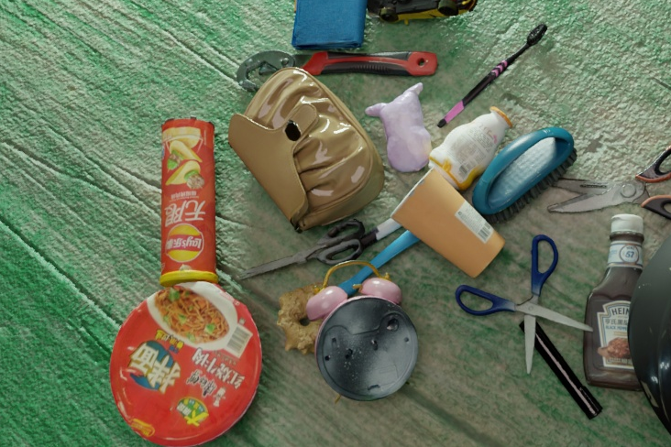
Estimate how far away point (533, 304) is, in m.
0.959
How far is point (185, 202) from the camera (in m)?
1.034
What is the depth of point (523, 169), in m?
0.962
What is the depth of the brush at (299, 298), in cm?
101.4
